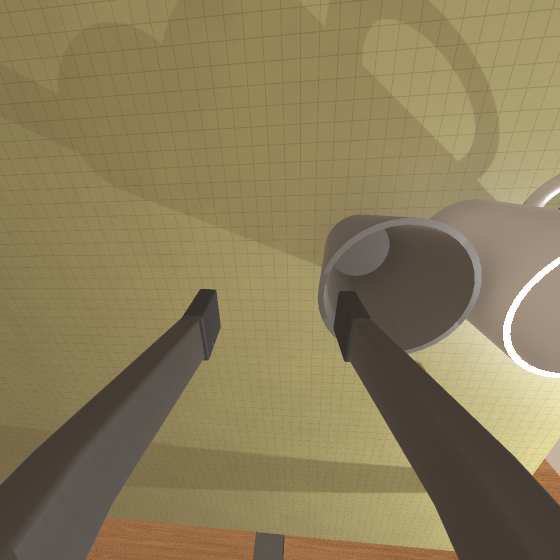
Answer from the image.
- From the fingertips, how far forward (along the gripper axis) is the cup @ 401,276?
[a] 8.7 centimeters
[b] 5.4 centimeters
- [b]
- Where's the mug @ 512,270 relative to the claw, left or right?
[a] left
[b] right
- [b]
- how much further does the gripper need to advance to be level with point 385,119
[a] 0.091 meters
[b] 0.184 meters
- [a]
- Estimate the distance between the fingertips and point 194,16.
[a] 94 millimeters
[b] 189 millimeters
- [b]
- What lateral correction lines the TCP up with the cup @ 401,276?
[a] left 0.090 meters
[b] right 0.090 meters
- [b]
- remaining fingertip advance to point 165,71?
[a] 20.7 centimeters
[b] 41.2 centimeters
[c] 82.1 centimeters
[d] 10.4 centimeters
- [d]
